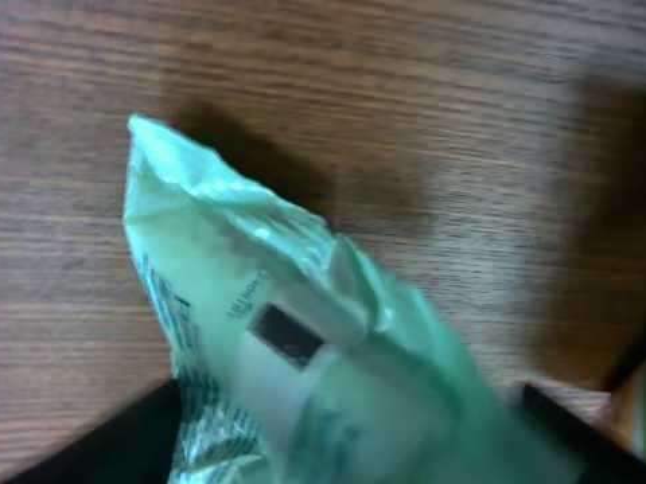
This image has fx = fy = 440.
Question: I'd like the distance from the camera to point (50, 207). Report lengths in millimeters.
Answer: 91 mm

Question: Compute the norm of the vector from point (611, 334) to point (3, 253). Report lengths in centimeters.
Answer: 16.8 cm

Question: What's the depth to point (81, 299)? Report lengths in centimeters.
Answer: 10.6 cm

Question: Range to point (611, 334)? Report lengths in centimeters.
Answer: 13.5 cm

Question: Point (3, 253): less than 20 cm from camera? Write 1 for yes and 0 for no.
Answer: 1

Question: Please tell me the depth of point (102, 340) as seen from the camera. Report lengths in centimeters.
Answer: 11.4 cm

